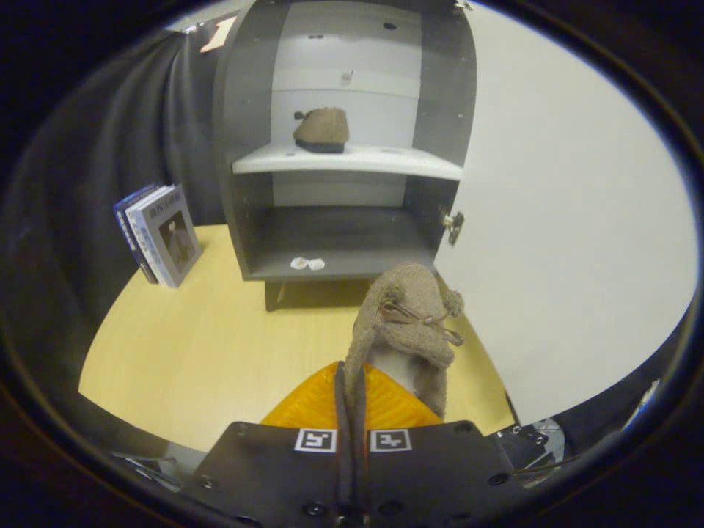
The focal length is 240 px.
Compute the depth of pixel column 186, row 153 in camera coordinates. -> 62.9 centimetres.
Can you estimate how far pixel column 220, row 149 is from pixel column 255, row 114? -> 16.6 centimetres.
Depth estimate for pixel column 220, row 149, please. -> 22.7 centimetres.
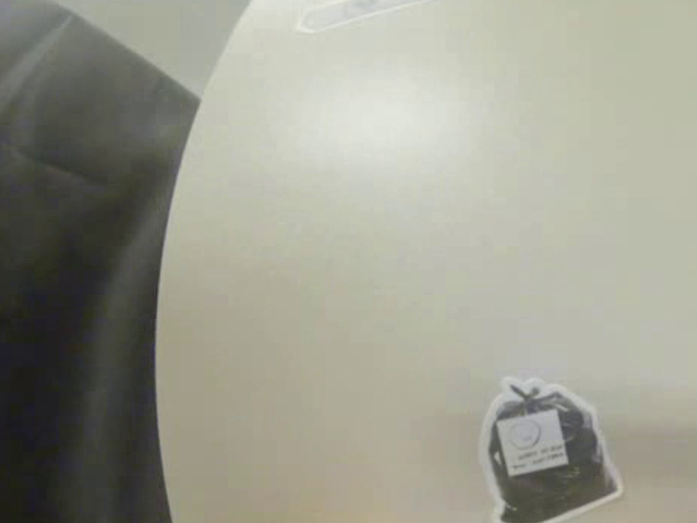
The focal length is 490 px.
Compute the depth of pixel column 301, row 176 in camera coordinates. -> 19.7 centimetres.
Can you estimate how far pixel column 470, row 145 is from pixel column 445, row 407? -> 10.3 centimetres.
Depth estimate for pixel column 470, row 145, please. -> 17.1 centimetres.
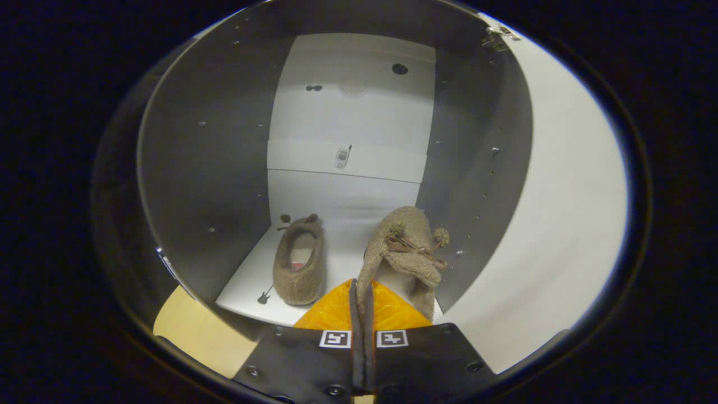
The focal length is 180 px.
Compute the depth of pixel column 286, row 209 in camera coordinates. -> 42.0 centimetres.
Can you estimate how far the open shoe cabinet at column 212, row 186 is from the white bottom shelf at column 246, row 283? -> 17.9 centimetres.
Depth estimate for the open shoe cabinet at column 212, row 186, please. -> 18.7 centimetres.
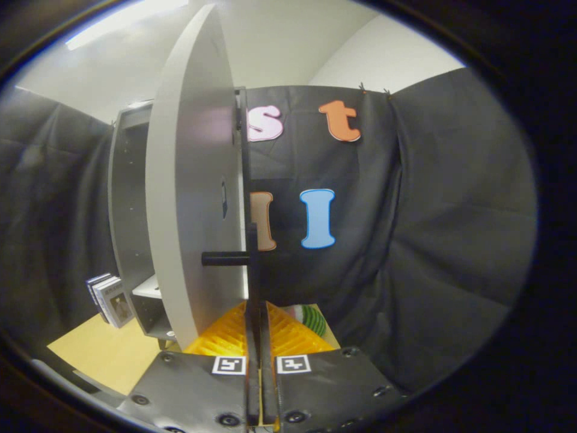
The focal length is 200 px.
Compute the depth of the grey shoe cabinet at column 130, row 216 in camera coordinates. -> 44.6 centimetres.
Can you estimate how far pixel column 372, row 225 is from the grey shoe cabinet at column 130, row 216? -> 95.5 centimetres.
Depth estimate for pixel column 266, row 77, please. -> 137.1 centimetres.
